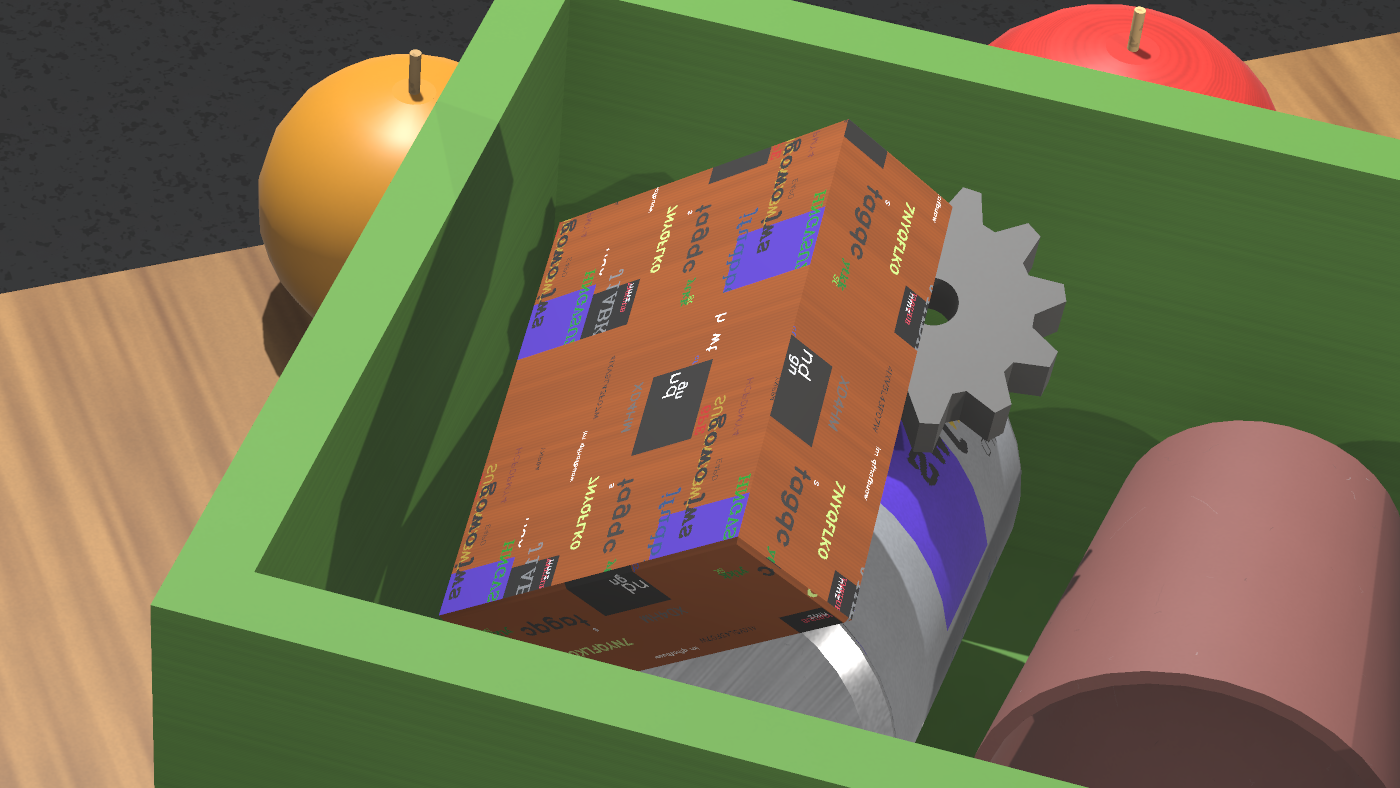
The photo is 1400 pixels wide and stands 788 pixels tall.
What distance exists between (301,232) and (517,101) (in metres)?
0.103

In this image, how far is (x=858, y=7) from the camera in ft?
7.997

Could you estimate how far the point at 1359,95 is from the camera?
3.087ft

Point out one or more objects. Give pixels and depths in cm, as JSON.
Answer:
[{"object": "box", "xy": [706, 409], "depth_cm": 61.9}]

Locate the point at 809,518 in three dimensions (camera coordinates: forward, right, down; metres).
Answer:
(0.607, 0.018, 0.020)

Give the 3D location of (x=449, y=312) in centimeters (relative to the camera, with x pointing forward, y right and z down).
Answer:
(70.6, -4.7, -1.5)

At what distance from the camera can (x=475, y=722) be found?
602 mm

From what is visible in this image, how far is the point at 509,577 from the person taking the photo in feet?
2.080

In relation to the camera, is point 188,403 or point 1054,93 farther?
point 188,403

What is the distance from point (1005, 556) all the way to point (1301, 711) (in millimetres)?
146

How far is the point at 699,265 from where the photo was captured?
644 millimetres

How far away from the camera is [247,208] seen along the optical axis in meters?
2.234

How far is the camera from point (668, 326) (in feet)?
2.102

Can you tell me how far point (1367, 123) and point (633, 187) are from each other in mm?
243

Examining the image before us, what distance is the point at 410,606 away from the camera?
2.408 ft

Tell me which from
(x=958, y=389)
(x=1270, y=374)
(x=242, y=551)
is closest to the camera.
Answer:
(x=242, y=551)

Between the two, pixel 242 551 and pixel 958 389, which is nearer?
pixel 242 551

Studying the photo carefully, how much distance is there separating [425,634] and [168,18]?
1.808 meters
